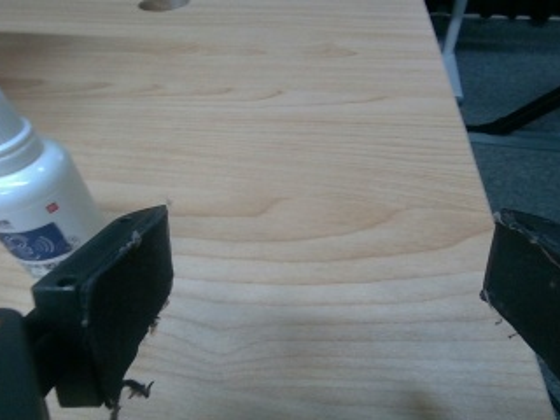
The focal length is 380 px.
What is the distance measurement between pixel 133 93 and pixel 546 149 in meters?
1.27

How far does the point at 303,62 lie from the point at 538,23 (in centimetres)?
212.3

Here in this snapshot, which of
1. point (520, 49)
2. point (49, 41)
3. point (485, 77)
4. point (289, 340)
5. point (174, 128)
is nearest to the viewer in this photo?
point (289, 340)

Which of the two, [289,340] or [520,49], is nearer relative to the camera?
[289,340]

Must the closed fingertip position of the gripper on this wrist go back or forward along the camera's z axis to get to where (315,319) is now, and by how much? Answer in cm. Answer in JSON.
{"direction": "forward", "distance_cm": 1.9}

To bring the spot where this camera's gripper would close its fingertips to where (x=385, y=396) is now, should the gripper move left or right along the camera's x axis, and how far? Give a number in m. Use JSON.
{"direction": "right", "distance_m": 0.020}

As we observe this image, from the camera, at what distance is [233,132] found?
8.41 inches

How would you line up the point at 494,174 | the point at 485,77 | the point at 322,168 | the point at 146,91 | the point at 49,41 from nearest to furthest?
the point at 322,168 < the point at 146,91 < the point at 49,41 < the point at 494,174 < the point at 485,77

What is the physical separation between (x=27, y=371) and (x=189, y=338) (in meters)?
0.08

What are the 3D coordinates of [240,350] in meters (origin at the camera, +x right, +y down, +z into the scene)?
(-0.013, 0.046, 0.125)

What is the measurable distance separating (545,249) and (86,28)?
1.227 feet

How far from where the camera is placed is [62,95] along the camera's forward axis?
25.0 centimetres

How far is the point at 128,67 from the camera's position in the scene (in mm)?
275

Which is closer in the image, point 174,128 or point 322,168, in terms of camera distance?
point 322,168

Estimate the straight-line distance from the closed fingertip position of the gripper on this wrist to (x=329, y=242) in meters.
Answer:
0.04

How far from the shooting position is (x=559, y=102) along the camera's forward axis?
109.1cm

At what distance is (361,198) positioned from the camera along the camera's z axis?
6.79 inches

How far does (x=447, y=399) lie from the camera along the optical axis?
111 millimetres

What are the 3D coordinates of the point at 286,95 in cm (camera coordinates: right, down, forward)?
(0.4, -7.2, 23.9)

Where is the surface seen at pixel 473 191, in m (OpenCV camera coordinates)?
(0.089, -0.008, 0.173)

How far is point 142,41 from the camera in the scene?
30.8 cm

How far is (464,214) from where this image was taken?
0.16m

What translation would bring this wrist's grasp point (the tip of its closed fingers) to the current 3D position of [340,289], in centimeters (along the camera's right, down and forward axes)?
(1.0, 2.3, 2.7)

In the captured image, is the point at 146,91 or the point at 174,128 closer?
the point at 174,128

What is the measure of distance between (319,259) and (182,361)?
6.1 centimetres

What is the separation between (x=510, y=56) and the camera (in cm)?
156.2
